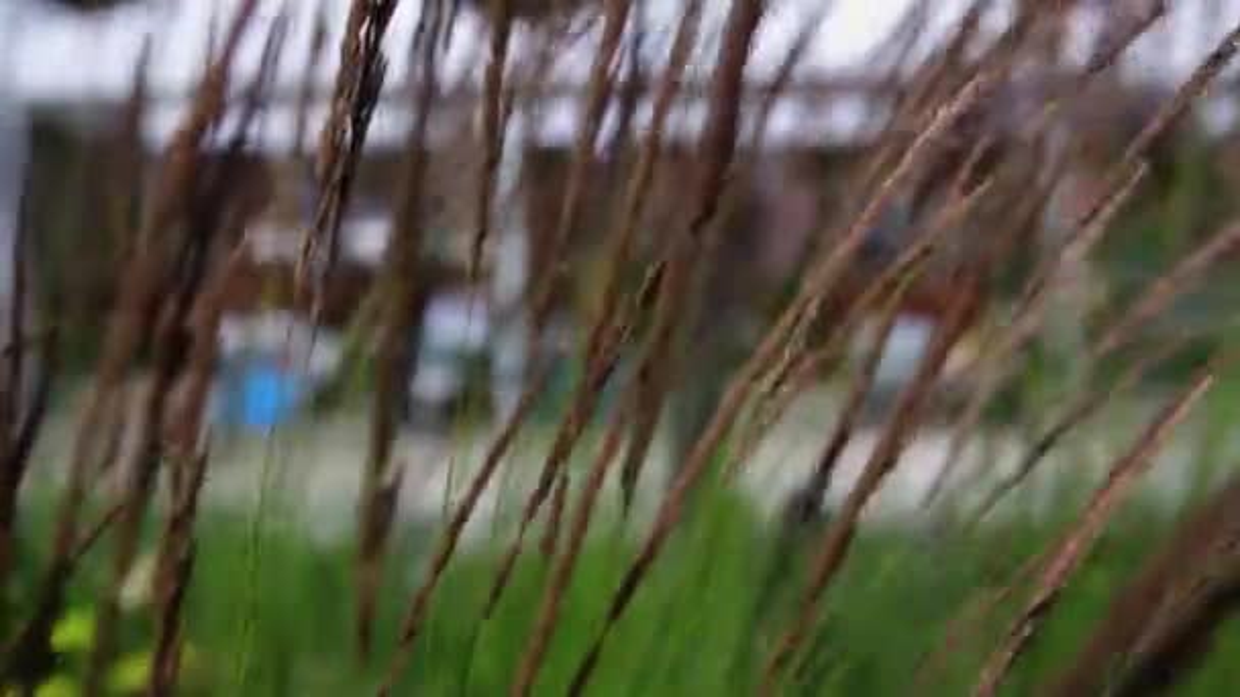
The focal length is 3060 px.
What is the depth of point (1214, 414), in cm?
208.4
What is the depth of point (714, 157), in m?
1.396
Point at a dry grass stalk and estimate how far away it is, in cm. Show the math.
Pixel: (1024, 329)
Edges: (922, 504), (1143, 166)
Size in pixels = sqrt((1143 - 922)**2 + (504 - 166)**2) = 404 px
Physical size ~ 22.0 cm
Distance = focal length * physical size / size in pixels = 3060 * 22.0 / 404 = 166.6 cm
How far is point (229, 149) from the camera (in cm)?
148.7
